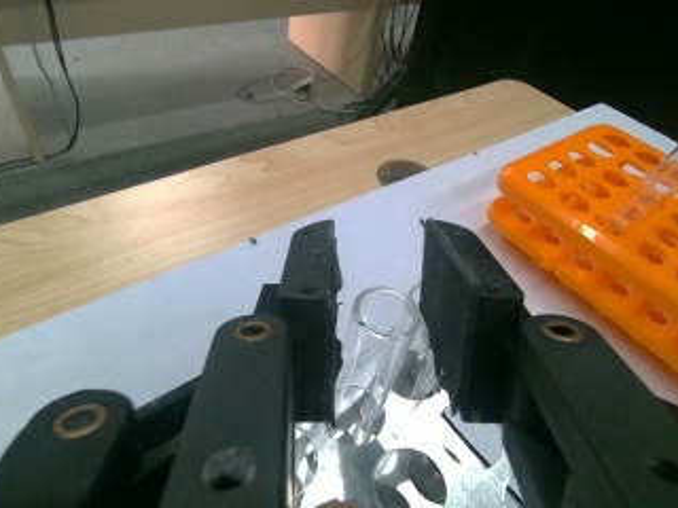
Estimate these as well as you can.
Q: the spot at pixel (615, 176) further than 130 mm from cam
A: Yes
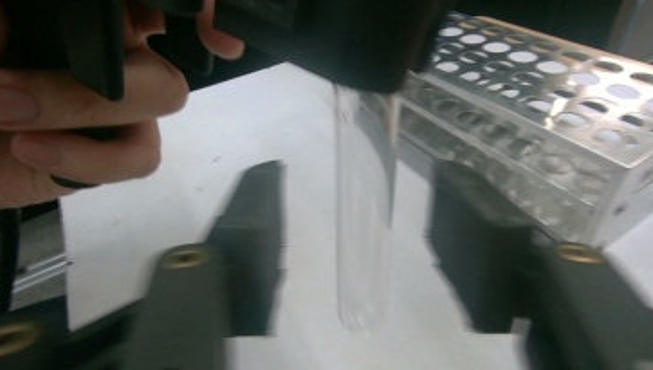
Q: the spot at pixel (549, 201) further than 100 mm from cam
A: Yes
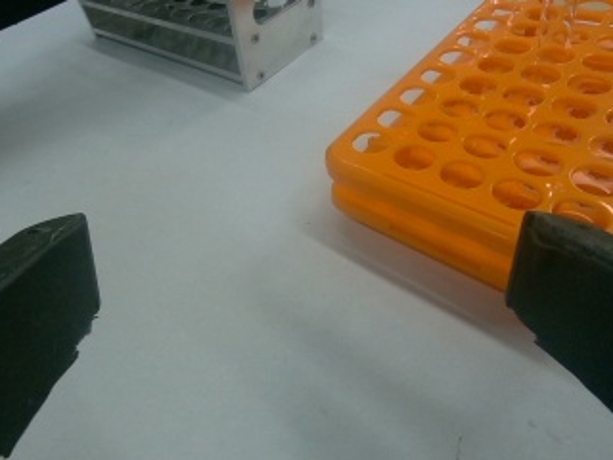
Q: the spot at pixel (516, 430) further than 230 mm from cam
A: No
